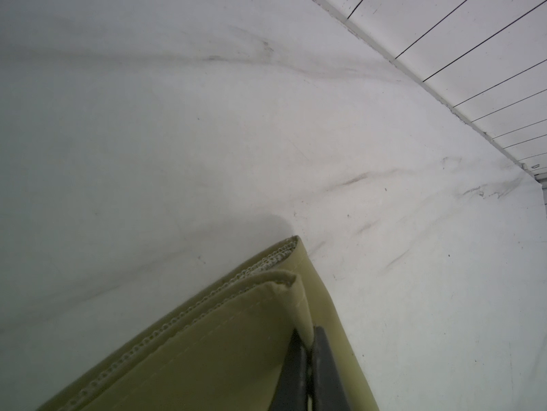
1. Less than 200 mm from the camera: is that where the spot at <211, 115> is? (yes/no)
yes
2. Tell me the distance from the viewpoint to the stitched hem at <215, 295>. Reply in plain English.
115 mm.
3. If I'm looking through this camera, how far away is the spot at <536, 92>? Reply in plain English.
262 mm from the camera.
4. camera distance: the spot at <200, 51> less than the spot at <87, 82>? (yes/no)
no
